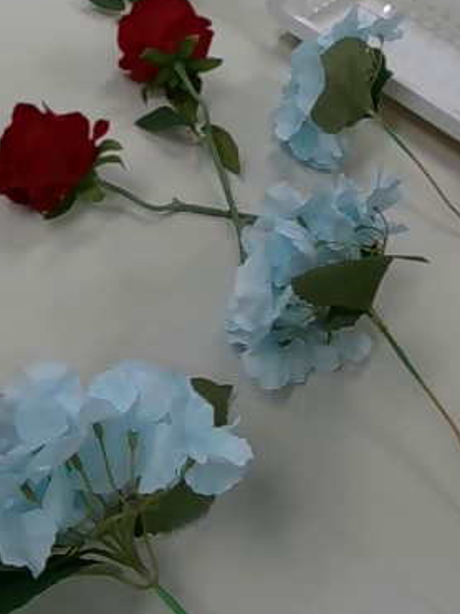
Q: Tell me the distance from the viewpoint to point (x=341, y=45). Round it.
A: 52cm
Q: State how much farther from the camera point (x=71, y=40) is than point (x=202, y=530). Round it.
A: 23cm
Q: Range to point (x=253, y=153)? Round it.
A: 60cm
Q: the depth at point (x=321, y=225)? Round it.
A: 43cm
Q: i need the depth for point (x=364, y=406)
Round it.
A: 47cm
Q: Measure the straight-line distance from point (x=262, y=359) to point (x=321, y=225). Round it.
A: 10cm
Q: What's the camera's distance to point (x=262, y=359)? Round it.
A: 46cm
